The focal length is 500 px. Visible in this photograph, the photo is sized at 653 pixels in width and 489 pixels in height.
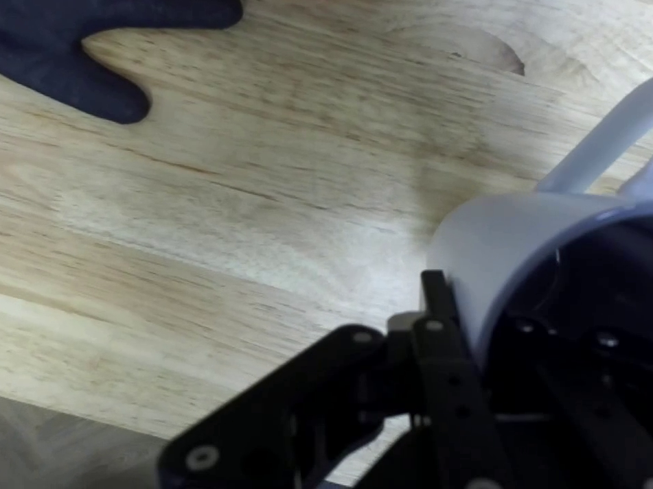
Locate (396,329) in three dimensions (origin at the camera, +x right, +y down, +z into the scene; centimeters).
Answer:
(2.0, 2.4, 13.9)

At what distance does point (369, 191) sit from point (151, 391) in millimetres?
189

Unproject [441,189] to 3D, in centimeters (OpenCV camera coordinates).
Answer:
(6.5, -3.1, 28.0)

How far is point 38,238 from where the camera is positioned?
1.015 ft

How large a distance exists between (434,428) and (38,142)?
0.953 feet

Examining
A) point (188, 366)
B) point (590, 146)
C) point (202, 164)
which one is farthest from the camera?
point (188, 366)

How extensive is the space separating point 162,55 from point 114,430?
1.08 metres

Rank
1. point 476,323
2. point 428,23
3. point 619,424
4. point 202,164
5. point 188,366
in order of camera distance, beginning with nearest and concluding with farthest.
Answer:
point 619,424 < point 476,323 < point 428,23 < point 202,164 < point 188,366

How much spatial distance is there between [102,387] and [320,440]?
0.27 m

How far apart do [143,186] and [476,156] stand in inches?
7.41

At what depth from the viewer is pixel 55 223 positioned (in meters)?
0.31

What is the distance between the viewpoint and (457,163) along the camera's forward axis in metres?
0.28

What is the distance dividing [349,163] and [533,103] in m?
0.10

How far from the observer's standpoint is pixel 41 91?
0.27m

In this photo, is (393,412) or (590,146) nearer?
(393,412)

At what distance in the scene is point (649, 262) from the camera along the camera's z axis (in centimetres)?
17.4

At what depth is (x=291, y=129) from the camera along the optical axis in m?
0.28

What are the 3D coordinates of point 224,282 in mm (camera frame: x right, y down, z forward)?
(-60, 23, 306)

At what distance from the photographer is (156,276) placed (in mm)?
309

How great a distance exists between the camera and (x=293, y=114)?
27.7 cm

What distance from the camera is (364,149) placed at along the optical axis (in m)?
0.28

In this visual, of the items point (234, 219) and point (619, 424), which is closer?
point (619, 424)
